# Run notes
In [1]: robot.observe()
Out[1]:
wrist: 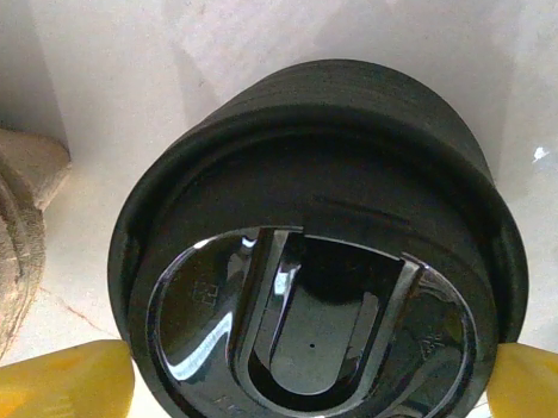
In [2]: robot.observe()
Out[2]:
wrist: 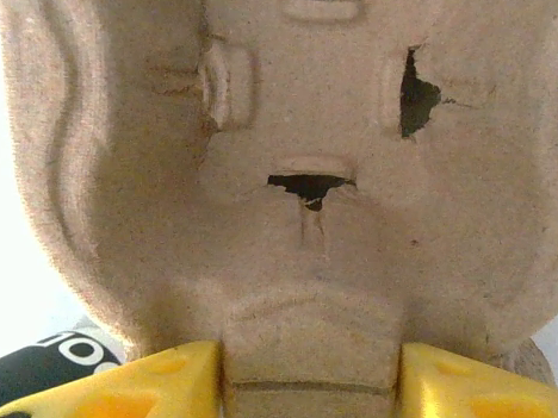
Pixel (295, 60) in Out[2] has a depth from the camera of 10.4 cm.
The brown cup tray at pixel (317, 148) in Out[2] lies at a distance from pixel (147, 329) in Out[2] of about 5.3 cm.
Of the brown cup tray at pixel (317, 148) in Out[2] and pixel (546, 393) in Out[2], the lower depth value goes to pixel (546, 393) in Out[2].
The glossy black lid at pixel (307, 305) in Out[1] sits 8.2 cm from the camera.
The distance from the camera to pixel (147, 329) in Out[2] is 8.8 cm.
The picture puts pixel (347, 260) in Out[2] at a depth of 9.0 cm.
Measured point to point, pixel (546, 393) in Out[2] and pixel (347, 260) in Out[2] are 3.9 cm apart.
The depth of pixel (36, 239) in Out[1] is 12.1 cm.
